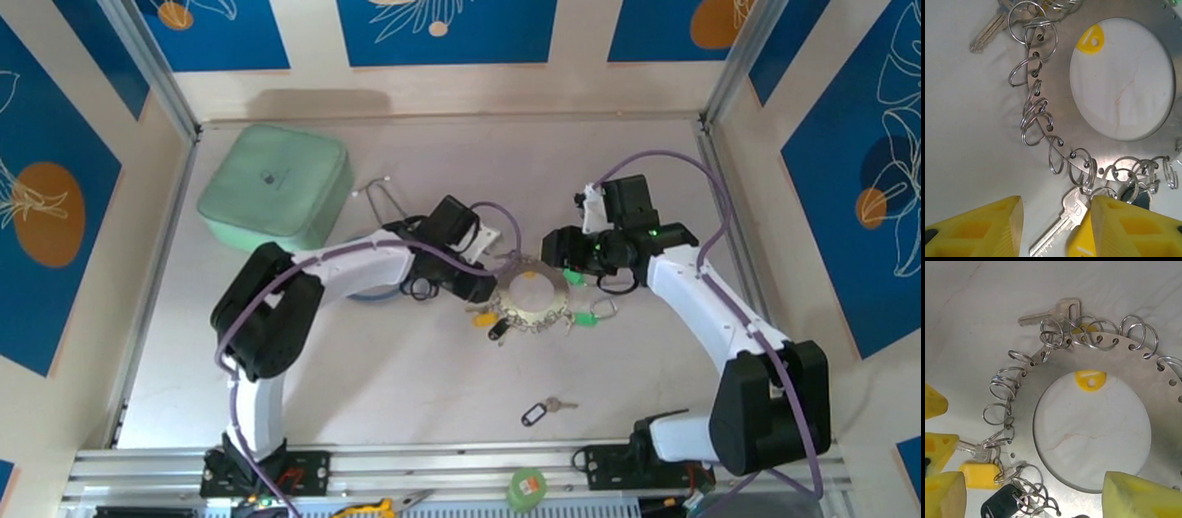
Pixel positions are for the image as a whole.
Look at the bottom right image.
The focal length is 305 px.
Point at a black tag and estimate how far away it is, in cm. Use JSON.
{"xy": [999, 505], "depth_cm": 23.9}
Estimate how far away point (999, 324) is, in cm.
25.6
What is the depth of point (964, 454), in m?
0.271
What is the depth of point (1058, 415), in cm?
22.8
